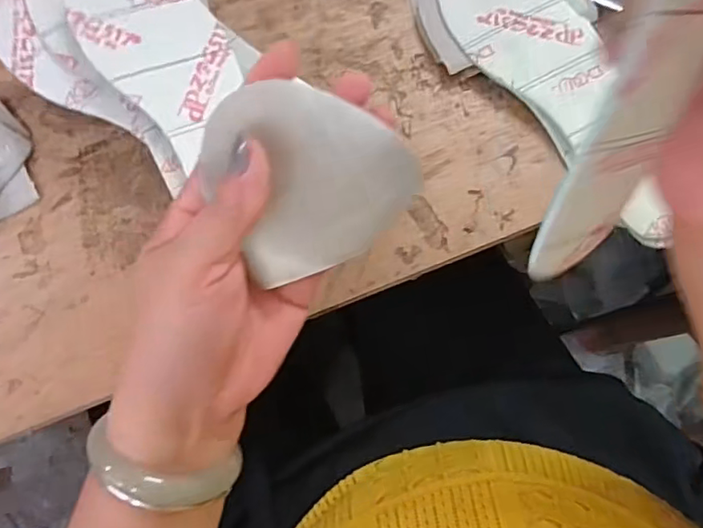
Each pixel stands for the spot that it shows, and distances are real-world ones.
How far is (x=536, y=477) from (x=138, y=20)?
35.0 centimetres

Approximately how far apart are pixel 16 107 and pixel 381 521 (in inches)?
14.22

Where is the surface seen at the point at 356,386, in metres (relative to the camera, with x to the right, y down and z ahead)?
(0.005, 0.126, 0.584)

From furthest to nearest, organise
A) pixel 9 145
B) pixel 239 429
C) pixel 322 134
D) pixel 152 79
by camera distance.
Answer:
1. pixel 9 145
2. pixel 152 79
3. pixel 239 429
4. pixel 322 134

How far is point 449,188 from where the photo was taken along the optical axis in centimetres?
37.7

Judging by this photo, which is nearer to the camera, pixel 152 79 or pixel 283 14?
pixel 152 79

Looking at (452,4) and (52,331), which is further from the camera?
(452,4)

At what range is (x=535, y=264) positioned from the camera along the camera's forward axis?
0.725 ft

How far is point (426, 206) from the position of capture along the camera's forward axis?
37.2cm

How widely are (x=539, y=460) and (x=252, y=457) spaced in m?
0.22

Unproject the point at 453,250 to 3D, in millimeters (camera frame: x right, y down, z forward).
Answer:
(65, -8, 363)

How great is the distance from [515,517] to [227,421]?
157 mm

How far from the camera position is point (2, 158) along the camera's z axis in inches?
14.83

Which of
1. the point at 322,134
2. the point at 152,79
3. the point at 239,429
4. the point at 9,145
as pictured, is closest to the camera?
the point at 322,134

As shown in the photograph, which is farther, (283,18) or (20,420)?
(283,18)

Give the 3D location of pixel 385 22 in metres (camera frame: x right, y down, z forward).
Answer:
(0.024, -0.173, 0.413)

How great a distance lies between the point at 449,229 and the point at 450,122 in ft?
0.25

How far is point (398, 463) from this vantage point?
0.35 meters

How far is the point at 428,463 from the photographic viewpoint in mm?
340

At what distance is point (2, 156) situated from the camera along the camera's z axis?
377 mm

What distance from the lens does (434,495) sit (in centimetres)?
31.3

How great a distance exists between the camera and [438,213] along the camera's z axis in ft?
1.22

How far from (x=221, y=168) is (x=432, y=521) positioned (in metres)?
0.21
